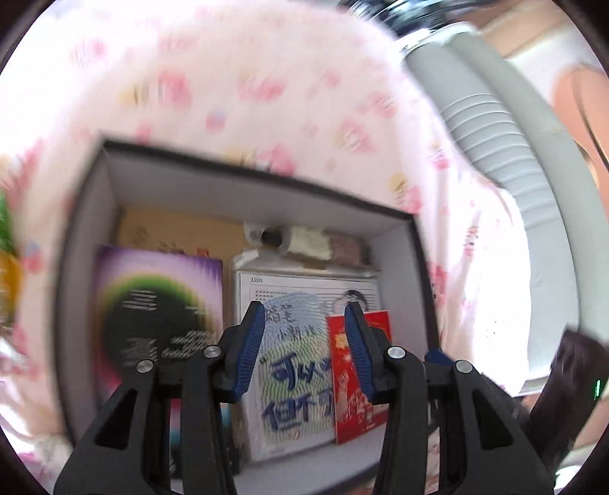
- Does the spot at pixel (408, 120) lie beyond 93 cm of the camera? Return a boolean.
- False
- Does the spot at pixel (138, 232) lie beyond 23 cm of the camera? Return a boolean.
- False
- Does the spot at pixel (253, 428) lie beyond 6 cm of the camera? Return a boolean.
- True
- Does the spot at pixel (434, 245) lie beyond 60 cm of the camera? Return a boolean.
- False
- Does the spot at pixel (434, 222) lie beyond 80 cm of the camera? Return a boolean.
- False
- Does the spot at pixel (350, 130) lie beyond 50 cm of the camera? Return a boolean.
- False
